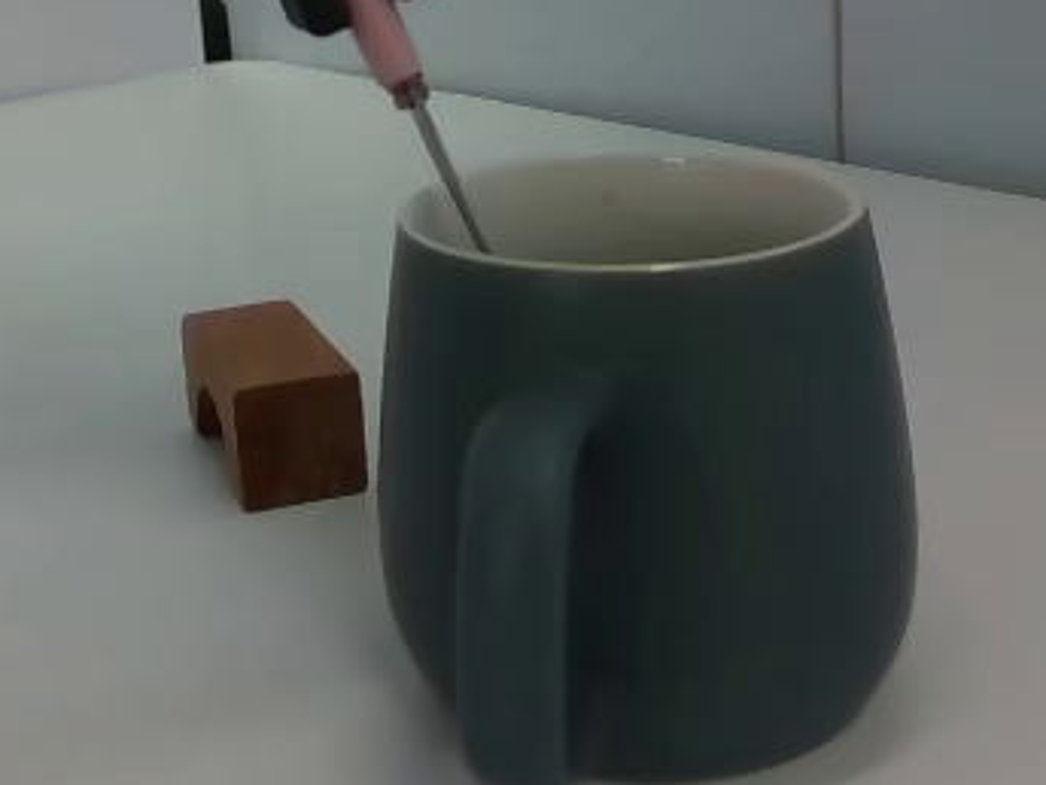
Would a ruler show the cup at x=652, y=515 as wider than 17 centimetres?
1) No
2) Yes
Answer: 1
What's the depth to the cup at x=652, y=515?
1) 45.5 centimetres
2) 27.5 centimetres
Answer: 2
